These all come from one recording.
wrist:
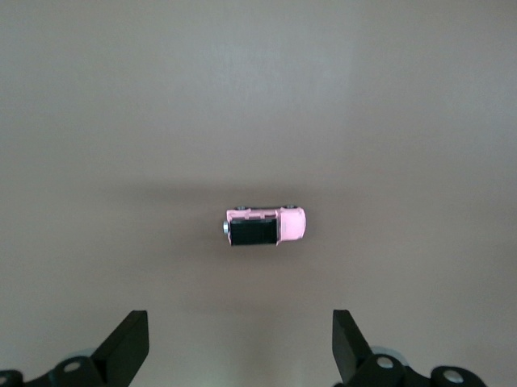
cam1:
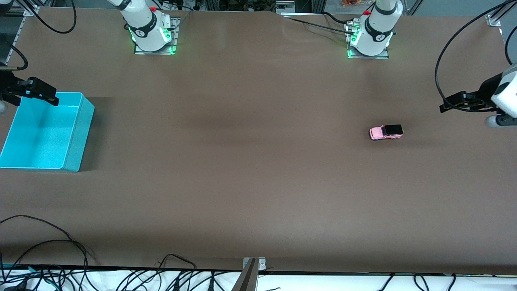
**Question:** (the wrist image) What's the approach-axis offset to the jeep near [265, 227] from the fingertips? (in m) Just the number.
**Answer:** 0.309

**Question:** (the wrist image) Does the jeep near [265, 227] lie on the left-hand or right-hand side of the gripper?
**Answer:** right

